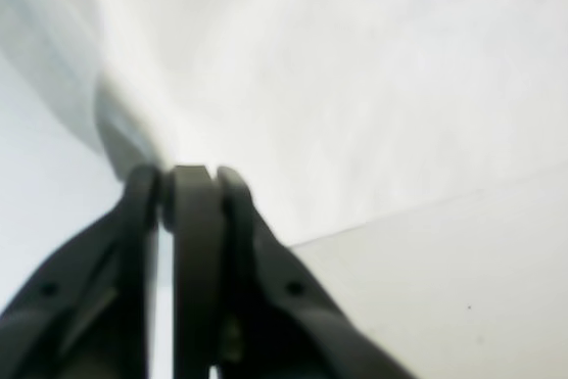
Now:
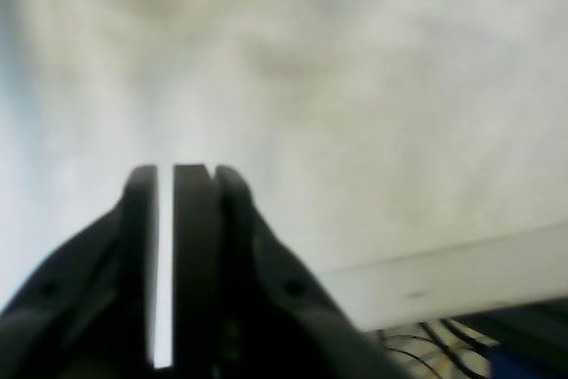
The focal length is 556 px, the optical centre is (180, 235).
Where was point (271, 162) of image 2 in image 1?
hidden
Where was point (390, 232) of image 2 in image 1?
[413, 337]
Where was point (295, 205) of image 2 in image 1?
hidden
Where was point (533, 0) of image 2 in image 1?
[522, 118]
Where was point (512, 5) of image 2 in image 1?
[503, 124]
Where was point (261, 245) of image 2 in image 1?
on the gripper
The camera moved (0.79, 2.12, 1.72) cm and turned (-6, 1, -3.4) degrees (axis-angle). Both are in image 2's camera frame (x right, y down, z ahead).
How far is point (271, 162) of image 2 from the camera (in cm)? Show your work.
In image 1: hidden, so can't triangulate
Estimated depth ≈ 18.0 cm
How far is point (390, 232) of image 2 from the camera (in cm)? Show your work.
In image 1: (413, 337)
Lens distortion: small
Corrected for the turn = (413, 337) rotated by (6, -1, 3.4) degrees = (394, 290)
Shift in y = 290 − 232 = 58 px
Pixels from centre = 290 − 235 = 55 px
Depth = (focal length × move down − pixels from centre × move ahead) ÷ shift = (556 × 2.12 − 55 × 1.72) ÷ 58 = (1178.72 − 94.6) ÷ 58 = 1084.12 ÷ 58 = 18.7 cm
